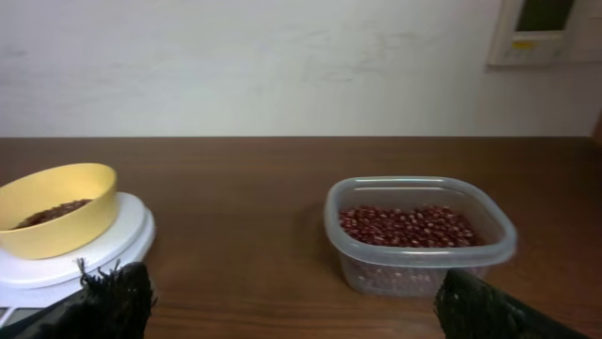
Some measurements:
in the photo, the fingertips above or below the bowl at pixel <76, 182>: Below
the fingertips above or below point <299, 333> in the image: Above
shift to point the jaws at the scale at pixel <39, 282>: 23.3 cm left, 13.4 cm down
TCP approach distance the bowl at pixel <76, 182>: 24.3 cm
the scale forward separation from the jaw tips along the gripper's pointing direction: 13.1 cm
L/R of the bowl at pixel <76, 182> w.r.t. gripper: Left
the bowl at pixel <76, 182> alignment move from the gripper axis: 26.2 cm left, 9.1 cm down
